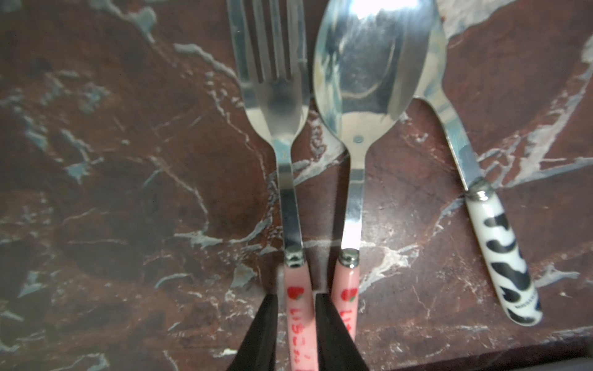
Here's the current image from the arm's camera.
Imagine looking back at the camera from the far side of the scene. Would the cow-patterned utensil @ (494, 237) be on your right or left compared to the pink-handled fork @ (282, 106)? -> Left
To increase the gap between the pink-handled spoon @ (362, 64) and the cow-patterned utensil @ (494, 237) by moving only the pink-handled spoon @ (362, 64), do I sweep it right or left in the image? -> Left
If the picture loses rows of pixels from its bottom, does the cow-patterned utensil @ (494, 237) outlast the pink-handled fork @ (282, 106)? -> No
